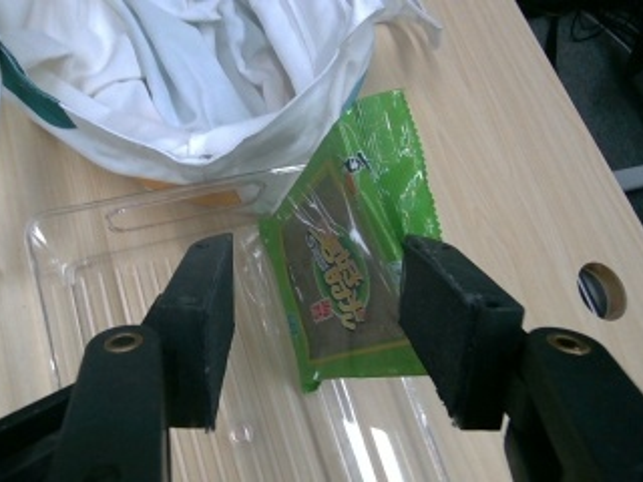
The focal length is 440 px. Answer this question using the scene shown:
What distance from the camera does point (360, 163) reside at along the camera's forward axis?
0.582 feet

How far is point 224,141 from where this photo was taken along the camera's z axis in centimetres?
23.1

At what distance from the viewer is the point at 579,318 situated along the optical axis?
371mm

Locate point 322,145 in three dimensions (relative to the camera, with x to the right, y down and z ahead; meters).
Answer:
(0.000, -0.042, 0.195)

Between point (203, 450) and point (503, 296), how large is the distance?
0.745 ft

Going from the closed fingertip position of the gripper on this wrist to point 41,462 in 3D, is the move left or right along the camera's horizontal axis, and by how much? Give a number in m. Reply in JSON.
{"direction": "left", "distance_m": 0.037}

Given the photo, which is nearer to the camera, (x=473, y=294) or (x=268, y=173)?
(x=473, y=294)

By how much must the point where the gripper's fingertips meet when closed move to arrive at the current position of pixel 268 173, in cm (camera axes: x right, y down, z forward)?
(-2.8, -4.3, 12.4)

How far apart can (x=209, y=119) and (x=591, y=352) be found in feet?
0.914

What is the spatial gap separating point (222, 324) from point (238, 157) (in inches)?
5.72

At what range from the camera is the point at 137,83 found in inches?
11.35

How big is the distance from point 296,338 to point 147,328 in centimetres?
20.3

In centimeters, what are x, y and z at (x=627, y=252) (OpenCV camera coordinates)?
(27.1, 1.0, 41.4)

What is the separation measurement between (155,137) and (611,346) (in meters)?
0.380

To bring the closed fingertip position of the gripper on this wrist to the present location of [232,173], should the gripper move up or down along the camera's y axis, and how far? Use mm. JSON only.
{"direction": "up", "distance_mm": 42}

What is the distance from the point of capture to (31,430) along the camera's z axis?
59 millimetres

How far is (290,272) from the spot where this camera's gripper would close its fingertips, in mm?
151

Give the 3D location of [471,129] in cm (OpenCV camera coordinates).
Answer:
(13.1, -9.9, 39.9)

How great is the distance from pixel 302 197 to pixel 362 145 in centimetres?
5.8

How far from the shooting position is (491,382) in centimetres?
7.8

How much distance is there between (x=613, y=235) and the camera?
41.4cm

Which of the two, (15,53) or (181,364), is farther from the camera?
(15,53)

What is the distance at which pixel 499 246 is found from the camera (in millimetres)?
368

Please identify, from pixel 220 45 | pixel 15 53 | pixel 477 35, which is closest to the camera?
pixel 15 53

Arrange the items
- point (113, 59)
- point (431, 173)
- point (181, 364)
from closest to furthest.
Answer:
point (181, 364) < point (113, 59) < point (431, 173)

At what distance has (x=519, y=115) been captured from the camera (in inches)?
16.77
